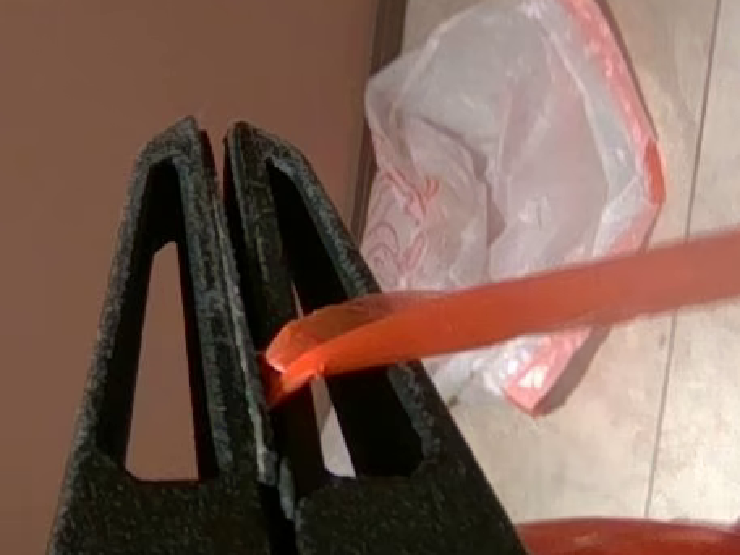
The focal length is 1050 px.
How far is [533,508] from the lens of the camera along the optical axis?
94.7 centimetres

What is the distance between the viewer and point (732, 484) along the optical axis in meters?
0.847

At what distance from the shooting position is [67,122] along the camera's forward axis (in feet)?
2.549

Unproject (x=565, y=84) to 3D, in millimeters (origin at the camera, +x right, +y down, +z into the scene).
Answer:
(161, -165, 934)

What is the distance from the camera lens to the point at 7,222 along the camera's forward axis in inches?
29.65

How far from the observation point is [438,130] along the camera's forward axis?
97.4 cm

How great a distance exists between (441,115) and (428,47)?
3.59 inches

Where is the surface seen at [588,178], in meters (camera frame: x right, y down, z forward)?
(0.171, -0.082, 0.905)

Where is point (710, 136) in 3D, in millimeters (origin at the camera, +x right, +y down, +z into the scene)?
(257, -112, 882)

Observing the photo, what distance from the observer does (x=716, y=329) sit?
0.870 meters

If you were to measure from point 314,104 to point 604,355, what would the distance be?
329mm

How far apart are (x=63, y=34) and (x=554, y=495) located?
55.0 cm

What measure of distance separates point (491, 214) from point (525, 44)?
6.32 inches

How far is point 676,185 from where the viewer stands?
89.5cm

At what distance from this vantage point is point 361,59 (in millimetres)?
1008

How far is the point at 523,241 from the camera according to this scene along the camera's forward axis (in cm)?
90.2
